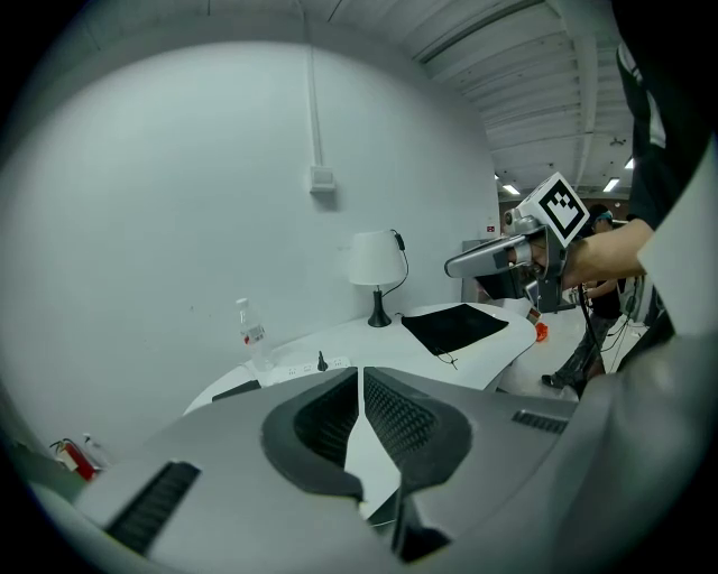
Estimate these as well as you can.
Estimate how far from the lens the point at (340, 266) is. [metres] Return JSON.
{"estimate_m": 0.660}
Guess how far the power strip at pixel (305, 367) is from the lens. [metres] Return JSON.
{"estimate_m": 0.424}
What is the distance between the point at (340, 266) and the power strip at pixel (305, 367), measured point to point (metres)? Return JSON.
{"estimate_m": 0.389}
Could you estimate how far the point at (293, 212) is from the camera (metres)? Return JSON.
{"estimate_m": 0.533}
How far back from the lens is the point at (323, 219) (metres)? Return JSON.
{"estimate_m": 0.591}
Which is the more faraway one, the point at (266, 322) or the point at (258, 335)? Return JSON.
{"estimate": "point at (266, 322)"}
